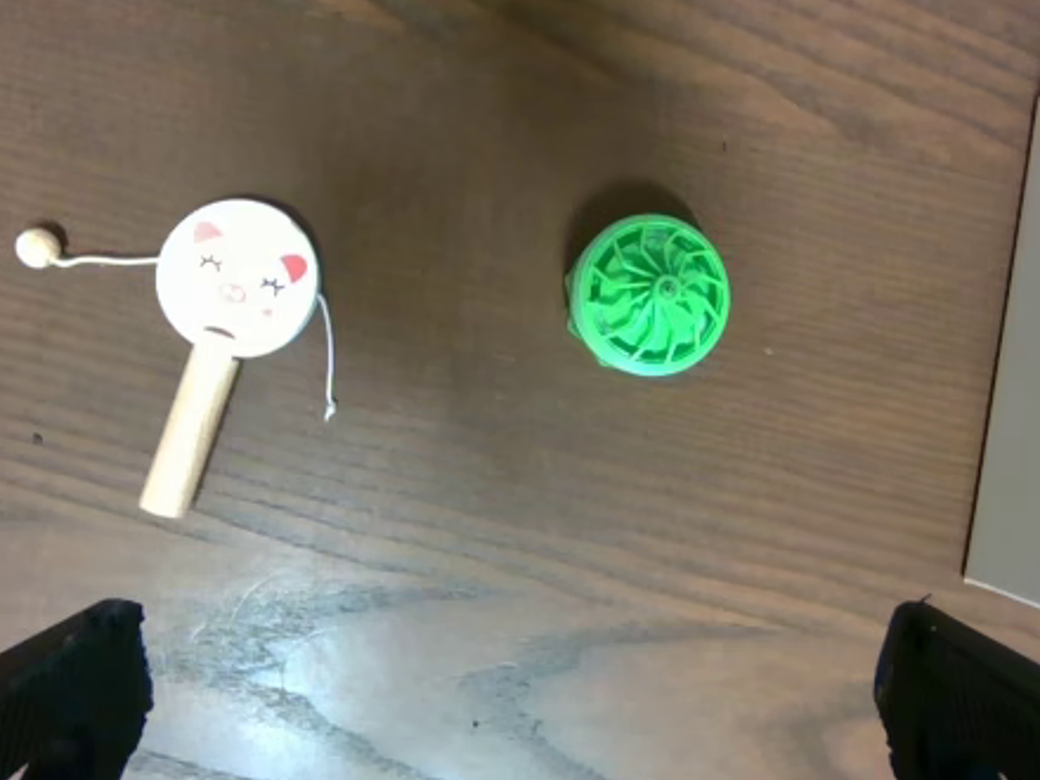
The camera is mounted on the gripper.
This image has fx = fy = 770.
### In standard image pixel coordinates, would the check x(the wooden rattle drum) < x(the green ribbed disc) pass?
yes

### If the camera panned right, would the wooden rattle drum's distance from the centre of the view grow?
yes

